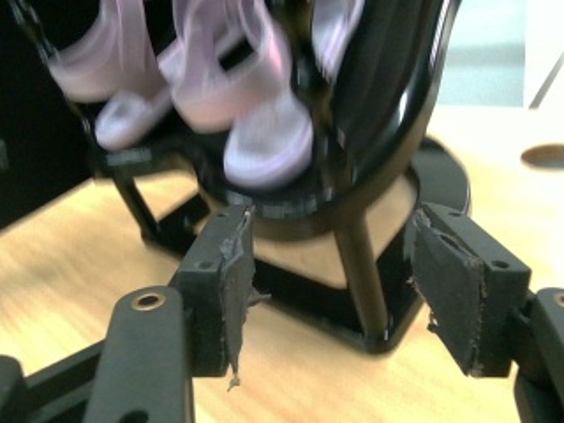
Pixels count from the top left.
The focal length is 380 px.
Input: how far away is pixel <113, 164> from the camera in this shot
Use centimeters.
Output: 27.2 centimeters.
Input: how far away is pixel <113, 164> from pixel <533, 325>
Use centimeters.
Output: 26.8 centimeters.
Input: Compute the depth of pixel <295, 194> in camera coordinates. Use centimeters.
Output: 16.4 centimeters.
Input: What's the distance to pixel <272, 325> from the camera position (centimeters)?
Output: 24.9 centimeters.
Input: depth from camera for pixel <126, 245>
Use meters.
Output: 0.391 meters.
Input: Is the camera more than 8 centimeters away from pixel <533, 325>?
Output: No.
